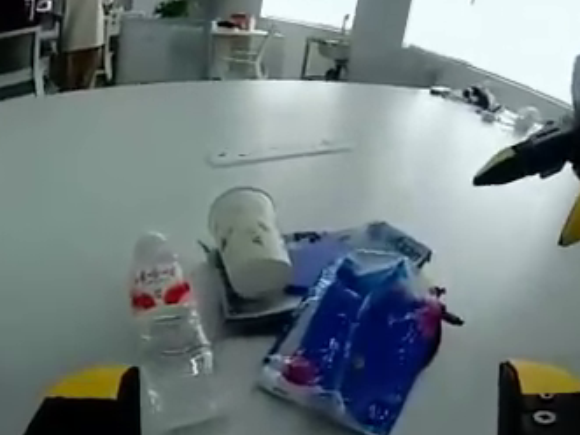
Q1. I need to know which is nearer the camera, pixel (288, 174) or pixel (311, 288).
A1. pixel (311, 288)

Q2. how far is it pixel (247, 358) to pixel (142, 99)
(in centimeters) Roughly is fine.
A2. 78

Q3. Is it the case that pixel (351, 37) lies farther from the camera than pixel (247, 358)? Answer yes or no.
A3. Yes.

